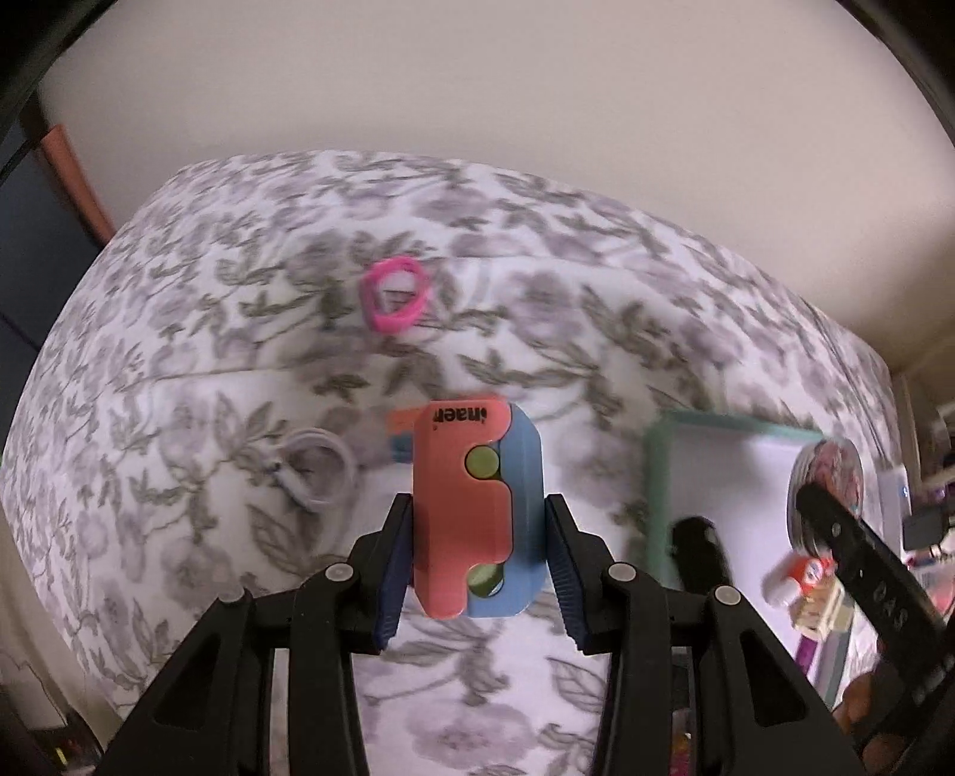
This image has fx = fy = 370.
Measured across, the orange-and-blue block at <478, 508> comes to 4.0 cm.
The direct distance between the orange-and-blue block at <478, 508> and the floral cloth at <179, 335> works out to 33.4 cm.
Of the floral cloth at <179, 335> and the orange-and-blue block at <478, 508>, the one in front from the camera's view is the orange-and-blue block.
